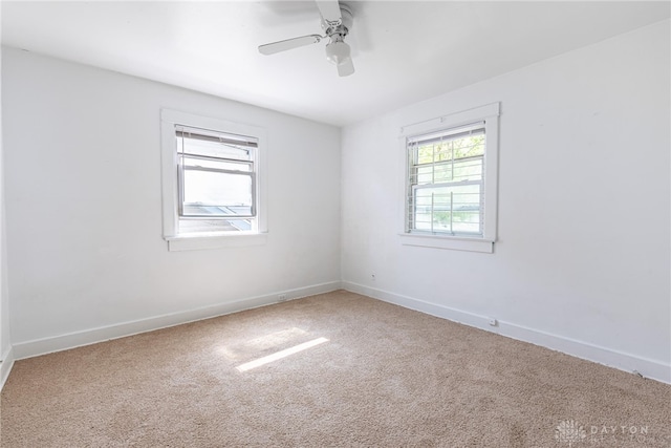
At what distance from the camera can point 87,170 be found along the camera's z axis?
8.79ft

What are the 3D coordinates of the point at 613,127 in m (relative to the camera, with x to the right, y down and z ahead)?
(2.07, -0.72, 2.28)

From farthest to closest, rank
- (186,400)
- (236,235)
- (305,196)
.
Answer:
(305,196) → (236,235) → (186,400)

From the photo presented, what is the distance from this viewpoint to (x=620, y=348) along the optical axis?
2277 millimetres

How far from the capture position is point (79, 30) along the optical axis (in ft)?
7.09

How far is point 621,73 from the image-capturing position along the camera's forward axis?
225 centimetres

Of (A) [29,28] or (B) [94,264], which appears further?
(B) [94,264]

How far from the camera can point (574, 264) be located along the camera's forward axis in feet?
8.16

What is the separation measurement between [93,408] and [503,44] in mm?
3705

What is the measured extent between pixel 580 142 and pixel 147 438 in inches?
138

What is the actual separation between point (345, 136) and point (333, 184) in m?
0.71

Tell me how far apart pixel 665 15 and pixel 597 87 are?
19.4 inches

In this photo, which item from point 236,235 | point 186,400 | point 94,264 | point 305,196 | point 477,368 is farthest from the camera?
point 305,196

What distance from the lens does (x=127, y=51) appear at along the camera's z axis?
244 centimetres

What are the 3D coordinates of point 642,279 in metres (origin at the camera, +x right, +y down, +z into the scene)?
(2.18, 0.40, 2.19)

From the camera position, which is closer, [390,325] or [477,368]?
[477,368]

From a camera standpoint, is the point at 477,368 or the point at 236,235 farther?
the point at 236,235

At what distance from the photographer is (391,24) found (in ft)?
6.88

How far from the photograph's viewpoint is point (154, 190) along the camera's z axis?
3.03 metres

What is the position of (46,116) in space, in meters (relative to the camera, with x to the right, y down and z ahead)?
(-2.36, -0.87, 2.51)

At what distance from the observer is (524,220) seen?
2.76 meters

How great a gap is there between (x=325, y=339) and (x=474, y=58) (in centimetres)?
275

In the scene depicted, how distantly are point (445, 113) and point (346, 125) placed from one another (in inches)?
62.2
